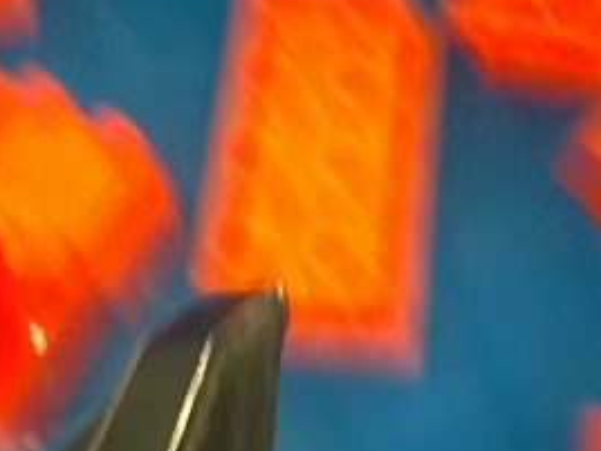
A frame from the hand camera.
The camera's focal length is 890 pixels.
The surface at (124,207) and the surface at (445,158): distance in centimeters? Roughly is fine. Just the number. 5
Tell me if the surface at (472,277) is nearer to the camera than 8.7 centimeters. nope
the depth at the surface at (485,288) in centimeters? Roughly is fine. Just the number. 14
Estimate the camera's range to the surface at (467,225). (in centimeters) Roughly is fine. Just the number. 15
How much distance separates the camera from the surface at (445,158) in centimeters? Roughly is fine. Just the number. 15
